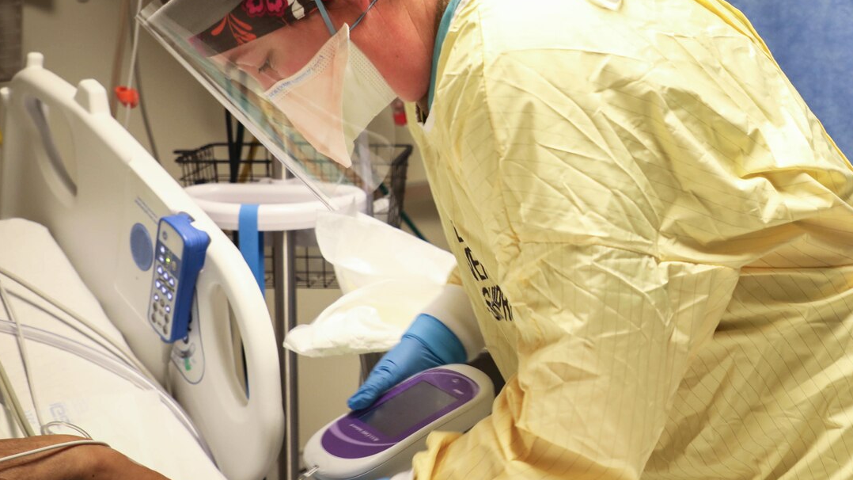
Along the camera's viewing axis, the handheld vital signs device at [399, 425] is 126 centimeters out.
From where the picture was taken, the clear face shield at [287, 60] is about 117 centimeters away.
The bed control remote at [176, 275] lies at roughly 146 centimeters from the camera.
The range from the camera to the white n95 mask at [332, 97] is 119 centimeters.
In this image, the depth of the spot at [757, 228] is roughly 108 centimeters.
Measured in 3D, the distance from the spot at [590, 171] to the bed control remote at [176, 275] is 64 centimeters.
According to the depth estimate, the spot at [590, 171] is 101 centimeters from the camera.
